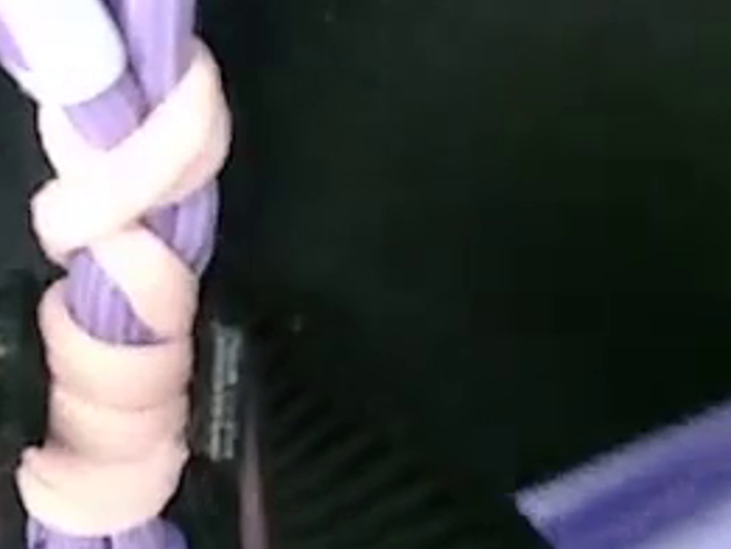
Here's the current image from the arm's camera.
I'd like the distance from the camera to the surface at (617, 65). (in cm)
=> Estimated at 12 cm.
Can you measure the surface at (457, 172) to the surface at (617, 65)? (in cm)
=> That's roughly 2 cm.
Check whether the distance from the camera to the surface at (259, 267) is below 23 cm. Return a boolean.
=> true
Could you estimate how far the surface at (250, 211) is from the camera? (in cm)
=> Somewhere near 13 cm.
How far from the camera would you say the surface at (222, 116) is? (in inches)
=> The depth is 4 in.
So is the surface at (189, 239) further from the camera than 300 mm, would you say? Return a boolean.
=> false
